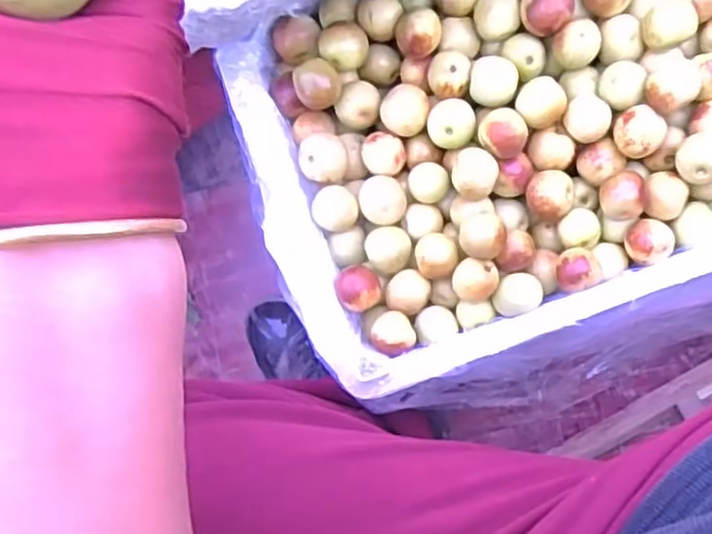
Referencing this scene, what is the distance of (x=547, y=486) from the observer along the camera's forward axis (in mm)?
329

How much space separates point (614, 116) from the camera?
1.394ft

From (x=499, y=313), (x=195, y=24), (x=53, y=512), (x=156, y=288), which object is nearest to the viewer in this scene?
(x=53, y=512)

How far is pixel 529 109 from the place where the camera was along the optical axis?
0.425 meters

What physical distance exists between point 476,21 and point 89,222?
1.123ft

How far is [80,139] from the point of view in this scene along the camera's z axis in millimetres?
176

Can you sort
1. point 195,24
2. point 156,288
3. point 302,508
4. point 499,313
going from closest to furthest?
point 156,288 < point 302,508 < point 195,24 < point 499,313

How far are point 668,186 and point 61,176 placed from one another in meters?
0.375

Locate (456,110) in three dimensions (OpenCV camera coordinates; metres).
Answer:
(0.068, -0.102, 0.439)

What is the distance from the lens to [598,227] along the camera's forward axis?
43.3cm

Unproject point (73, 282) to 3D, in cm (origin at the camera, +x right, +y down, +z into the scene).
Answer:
(-7.2, 0.4, 17.9)

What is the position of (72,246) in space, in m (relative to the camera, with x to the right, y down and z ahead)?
(-0.072, -0.005, 0.179)

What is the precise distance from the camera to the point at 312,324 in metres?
0.457

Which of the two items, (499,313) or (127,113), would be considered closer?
(127,113)

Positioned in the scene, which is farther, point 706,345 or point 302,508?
point 706,345

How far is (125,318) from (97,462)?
0.039 meters

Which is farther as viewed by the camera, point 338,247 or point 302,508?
point 338,247

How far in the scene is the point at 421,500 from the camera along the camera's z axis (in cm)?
31.3

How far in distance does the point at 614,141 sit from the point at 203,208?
0.473 metres

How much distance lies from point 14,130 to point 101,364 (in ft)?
0.200

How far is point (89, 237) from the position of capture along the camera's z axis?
18.0 cm

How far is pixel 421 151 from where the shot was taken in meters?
0.463

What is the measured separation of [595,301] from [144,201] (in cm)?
31.5
